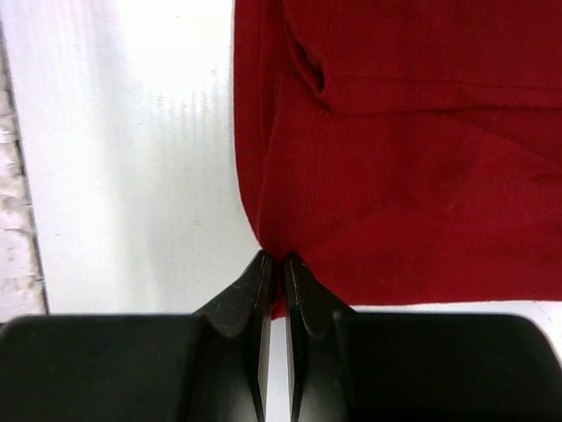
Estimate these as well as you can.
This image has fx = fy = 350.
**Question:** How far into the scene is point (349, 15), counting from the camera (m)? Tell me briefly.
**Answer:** The scene depth at point (349, 15) is 0.142 metres.

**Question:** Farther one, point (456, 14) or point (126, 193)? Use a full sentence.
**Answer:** In terms of distance to the camera, between point (456, 14) and point (126, 193) the larger belongs to point (126, 193).

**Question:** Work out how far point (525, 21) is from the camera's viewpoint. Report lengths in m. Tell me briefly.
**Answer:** Point (525, 21) is at a depth of 0.143 metres.

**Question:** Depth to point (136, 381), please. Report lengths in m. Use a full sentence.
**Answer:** In this image, the depth of point (136, 381) is roughly 0.031 metres.

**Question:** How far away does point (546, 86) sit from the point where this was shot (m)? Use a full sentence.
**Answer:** From where the picture was taken, point (546, 86) is about 0.149 metres away.

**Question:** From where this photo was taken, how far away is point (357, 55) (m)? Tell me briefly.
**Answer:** The range from the camera to point (357, 55) is 0.144 metres.

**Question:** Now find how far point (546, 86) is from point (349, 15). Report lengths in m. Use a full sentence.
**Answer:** The vector from point (349, 15) to point (546, 86) has a length of 0.092 metres.

